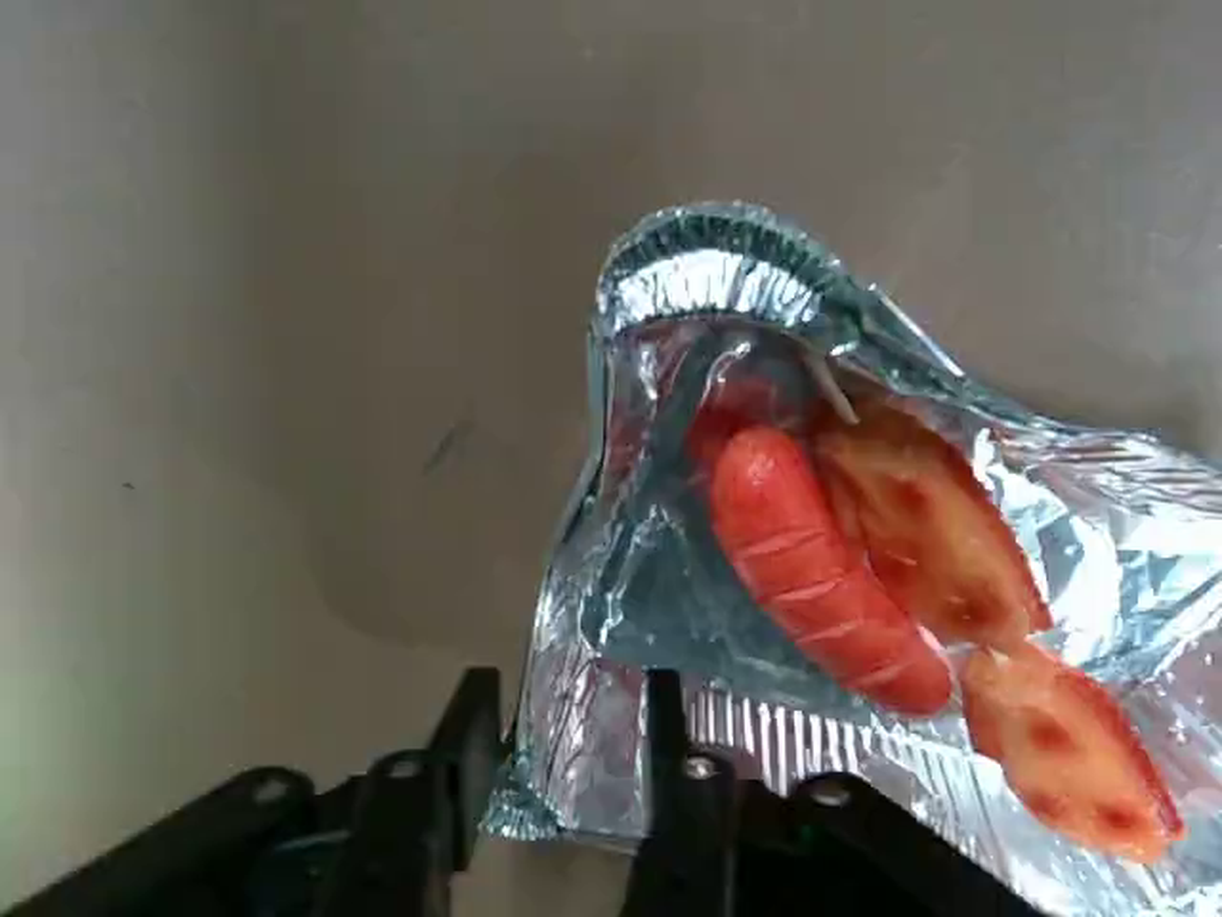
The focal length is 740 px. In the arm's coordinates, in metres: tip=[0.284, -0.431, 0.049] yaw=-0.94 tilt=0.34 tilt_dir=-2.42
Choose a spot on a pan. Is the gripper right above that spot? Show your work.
Pan: pixel (659, 554)
Going straight down, the gripper lands at: (577, 649)
Gap right in the picture ≈ 0.021 m
Gap up in the picture ≈ 0.015 m
Picture right, in the arm's axes = (cos(yaw), sin(yaw)) = (cos(-0.94), sin(-0.94)) = (0.590, -0.808)
Picture up, in the arm's axes = (-sin(yaw), cos(yaw)) = (0.808, 0.590)
Move = gap right · picture right + gap up · picture up = 0.021 · (0.590, -0.808) + 0.015 · (0.808, 0.590) = (0.025, -0.008) m
Goal = tip + move = (0.284, -0.431) + (0.025, -0.008) = (0.309, -0.439) m
Distance to move = √(0.025² + (-0.008)²) = 0.026 m
Lined up (within 0.02 m)? 0.026 ≥ 0.02, so no
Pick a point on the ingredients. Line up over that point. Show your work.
Ingredients: pixel (860, 572)
Going straight down, the gripper lands at: (577, 649)
Gap right in the picture ≈ 0.070 m
Gap up in the picture ≈ 0.011 m
Picture right, in the arm's axes = (cos(yaw), sin(yaw)) = (cos(-0.94), sin(-0.94)) = (0.590, -0.808)
Picture up, in the arm's axes = (-sin(yaw), cos(yaw)) = (0.808, 0.590)
Move = gap right · picture right + gap up · picture up = 0.070 · (0.590, -0.808) + 0.011 · (0.808, 0.590) = (0.050, -0.050) m
Goal = tip + move = (0.284, -0.431) + (0.050, -0.050) = (0.334, -0.481) m
Distance to move = √(0.050² + (-0.050)²) = 0.071 m
Lined up already (within 0.02 m)? 0.071 ≥ 0.02, so no
